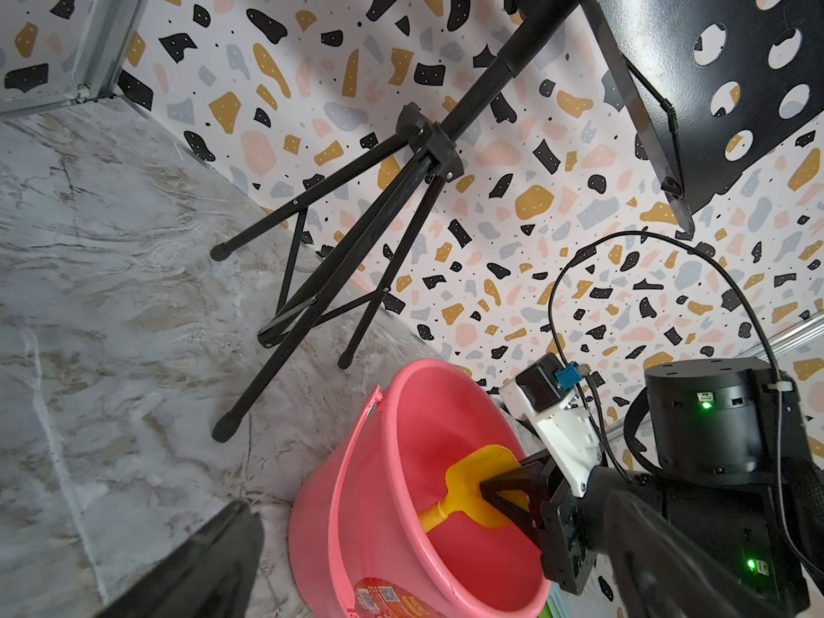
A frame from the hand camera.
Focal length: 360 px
What direction, left or right, puts the gripper in line with the yellow shovel? -> right
Relative to the gripper's current aim, how far over and up or down is the pink bucket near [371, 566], in inches? Count right and down as positive. -> -1.7, 6.7
If we only count the gripper's forward direction, how far is the yellow shovel from the fingertips, in inches? -> 6.4
how far forward must the claw go to be level with the pink bucket
Answer in inches. -> 3.4
